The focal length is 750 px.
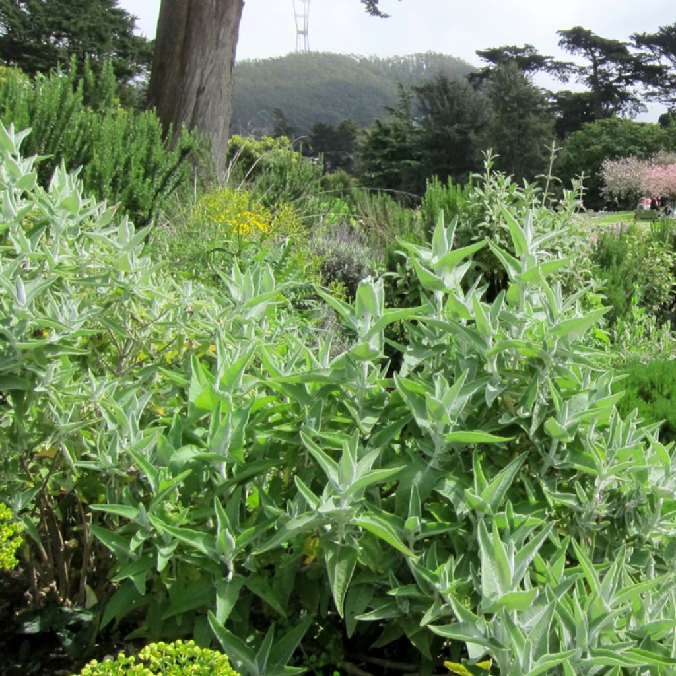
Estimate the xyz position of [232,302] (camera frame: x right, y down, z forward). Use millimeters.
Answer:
(-301, -103, 2156)

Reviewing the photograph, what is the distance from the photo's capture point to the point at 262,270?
2084 mm

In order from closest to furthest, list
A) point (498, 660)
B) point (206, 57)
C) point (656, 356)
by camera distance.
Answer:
point (498, 660)
point (656, 356)
point (206, 57)

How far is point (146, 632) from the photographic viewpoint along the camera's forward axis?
1.51m

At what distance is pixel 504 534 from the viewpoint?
1328 mm

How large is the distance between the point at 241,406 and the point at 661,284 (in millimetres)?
7336

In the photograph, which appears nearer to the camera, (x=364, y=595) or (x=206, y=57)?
(x=364, y=595)

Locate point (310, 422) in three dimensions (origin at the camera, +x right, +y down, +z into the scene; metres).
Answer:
(-0.05, 0.16, 1.47)

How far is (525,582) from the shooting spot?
1272 millimetres

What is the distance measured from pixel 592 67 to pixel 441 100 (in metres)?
20.4

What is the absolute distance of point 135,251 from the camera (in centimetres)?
199

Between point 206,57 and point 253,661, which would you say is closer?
point 253,661

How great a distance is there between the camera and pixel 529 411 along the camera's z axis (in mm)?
1446

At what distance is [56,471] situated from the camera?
71.9 inches

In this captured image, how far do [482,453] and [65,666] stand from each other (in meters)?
1.16

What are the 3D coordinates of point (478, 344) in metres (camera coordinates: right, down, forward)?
(0.27, 0.01, 1.45)

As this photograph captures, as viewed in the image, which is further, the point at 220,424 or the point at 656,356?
the point at 656,356

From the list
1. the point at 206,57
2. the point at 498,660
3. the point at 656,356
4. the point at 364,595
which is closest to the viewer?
the point at 498,660

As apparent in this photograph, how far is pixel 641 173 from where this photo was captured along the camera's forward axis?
31891mm

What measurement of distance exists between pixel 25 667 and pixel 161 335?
0.86 meters

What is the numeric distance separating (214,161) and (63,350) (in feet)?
28.7

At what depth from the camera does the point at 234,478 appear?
1.45 metres

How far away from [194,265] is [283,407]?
3.95m
